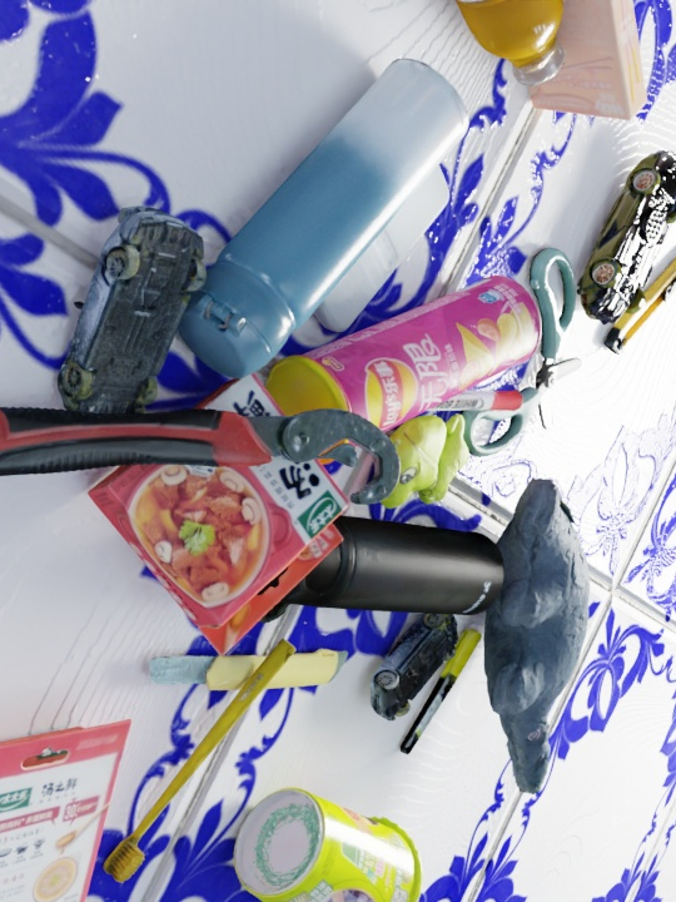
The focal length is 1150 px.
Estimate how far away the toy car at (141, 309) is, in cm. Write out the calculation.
Edges: (173, 216), (91, 413)
Real size across the line of sight ≈ 11.3 cm
Size in the image = √((173 − 91)² + (413 − 216)²) = 213 px
Depth = focal length × real size ÷ size in the image = 1150 × 11.3 ÷ 213 = 61.0 cm
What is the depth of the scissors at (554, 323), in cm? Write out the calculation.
Edges: (563, 253), (472, 455)
Real size across the line of sight ≈ 18.2 cm
Size in the image = √((563 − 472)² + (455 − 253)²) = 222 px
Depth = focal length × real size ÷ size in the image = 1150 × 18.2 ÷ 222 = 94.3 cm
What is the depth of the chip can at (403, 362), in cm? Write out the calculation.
Edges: (282, 414), (540, 314)
Real size across the line of sight ≈ 18.9 cm
Size in the image = √((540 − 282)² + (414 − 314)²) = 277 px
Depth = focal length × real size ÷ size in the image = 1150 × 18.9 ÷ 277 = 78.5 cm
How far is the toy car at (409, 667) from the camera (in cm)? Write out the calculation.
Edges: (450, 614), (374, 712)
Real size across the line of sight ≈ 10.1 cm
Size in the image = √((450 − 374)² + (712 − 614)²) = 124 px
Depth = focal length × real size ÷ size in the image = 1150 × 10.1 ÷ 124 = 93.7 cm
